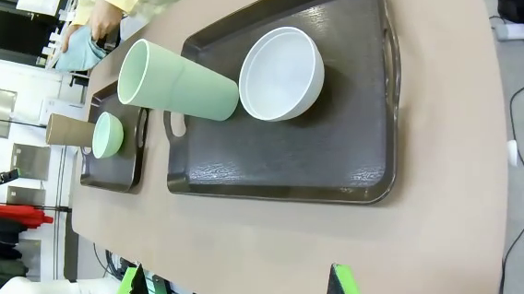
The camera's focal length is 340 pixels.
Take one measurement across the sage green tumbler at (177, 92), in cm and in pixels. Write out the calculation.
Actual span ≈ 7.2 cm
Opposite edges: (174, 112), (184, 58)
Span in pixels = sqrt((184 - 174)^2 + (112 - 58)^2) = 55 px
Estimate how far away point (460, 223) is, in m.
0.254
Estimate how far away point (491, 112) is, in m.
0.237
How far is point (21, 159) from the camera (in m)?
3.406
